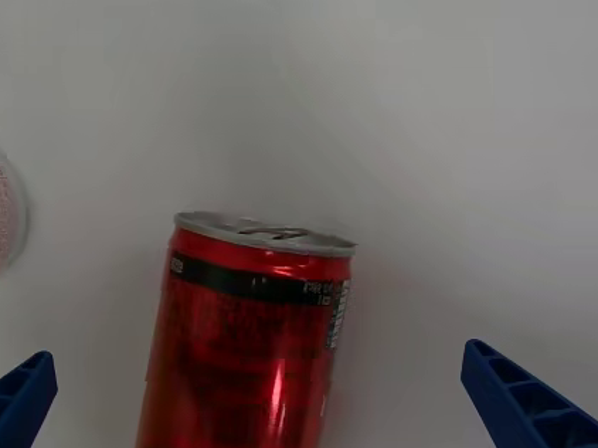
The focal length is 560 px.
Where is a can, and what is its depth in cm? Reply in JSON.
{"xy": [245, 428], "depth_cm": 13.8}
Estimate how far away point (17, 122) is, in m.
0.21
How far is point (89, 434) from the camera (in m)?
0.20
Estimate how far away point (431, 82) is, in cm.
17.6
